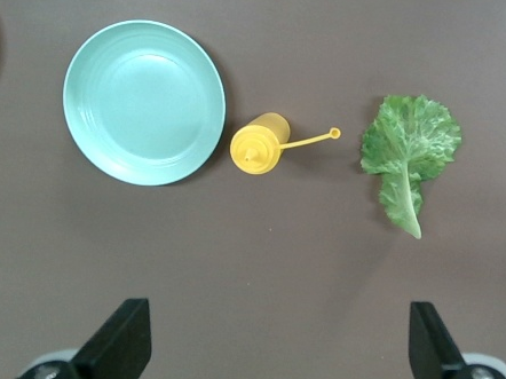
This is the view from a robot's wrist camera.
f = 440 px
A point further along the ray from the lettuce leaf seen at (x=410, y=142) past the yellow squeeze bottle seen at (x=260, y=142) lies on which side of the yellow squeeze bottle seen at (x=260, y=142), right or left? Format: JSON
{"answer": "left"}

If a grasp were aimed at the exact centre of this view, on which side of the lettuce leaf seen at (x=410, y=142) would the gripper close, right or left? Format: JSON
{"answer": "left"}

